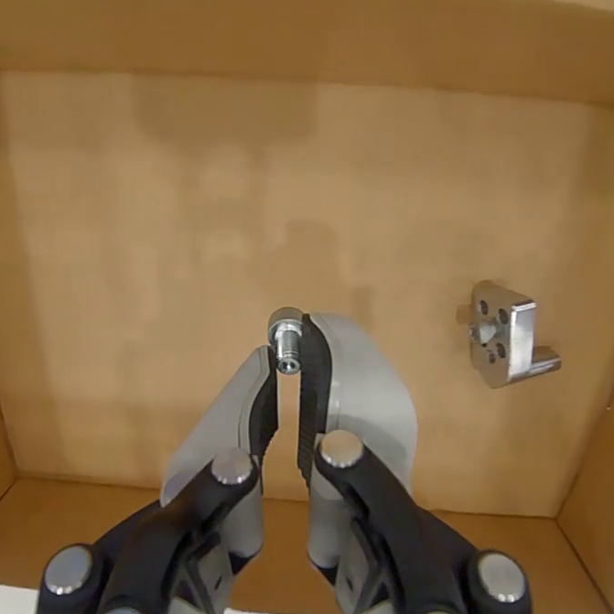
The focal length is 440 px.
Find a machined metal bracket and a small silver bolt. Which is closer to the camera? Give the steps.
Machined metal bracket: pixel (503, 333), depth: about 17.3 cm
Small silver bolt: pixel (287, 337), depth: about 12.7 cm
Comparison: 12.7 < 17.3
Closer: small silver bolt
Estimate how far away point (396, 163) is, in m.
0.168
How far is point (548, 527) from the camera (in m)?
0.232
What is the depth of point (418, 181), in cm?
17.0
